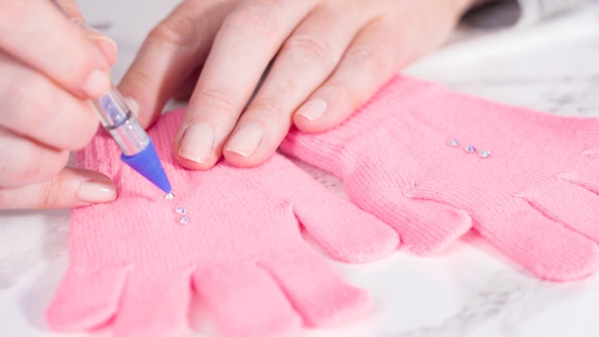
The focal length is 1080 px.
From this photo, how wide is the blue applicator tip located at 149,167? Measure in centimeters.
0.9
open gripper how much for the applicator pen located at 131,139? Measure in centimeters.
1.1
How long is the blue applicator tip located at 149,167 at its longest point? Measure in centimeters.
1.8
